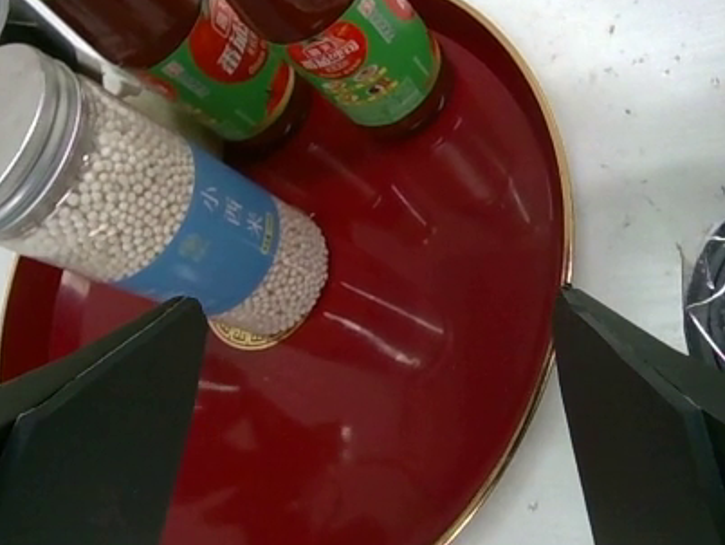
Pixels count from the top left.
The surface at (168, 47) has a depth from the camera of 28.1cm.
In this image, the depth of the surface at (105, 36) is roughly 27.2cm.
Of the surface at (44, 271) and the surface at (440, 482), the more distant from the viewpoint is the surface at (44, 271).
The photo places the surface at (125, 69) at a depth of 29.0cm.
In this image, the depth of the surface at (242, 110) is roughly 32.4cm.
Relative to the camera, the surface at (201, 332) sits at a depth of 15.2cm.
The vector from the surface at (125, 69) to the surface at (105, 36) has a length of 2.0cm.
